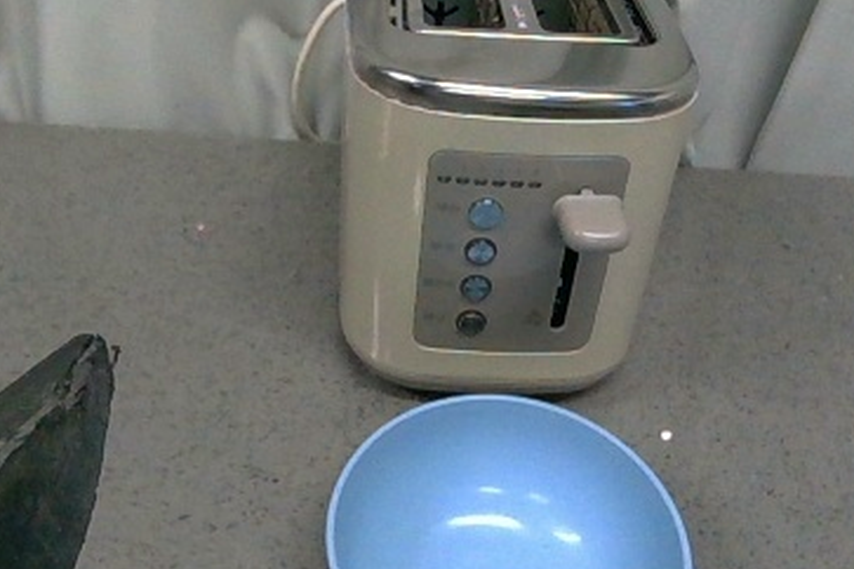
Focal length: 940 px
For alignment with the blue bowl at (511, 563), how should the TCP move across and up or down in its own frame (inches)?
right 1.5 in and down 10.5 in

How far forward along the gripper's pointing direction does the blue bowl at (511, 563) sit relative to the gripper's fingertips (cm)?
~18.9 cm

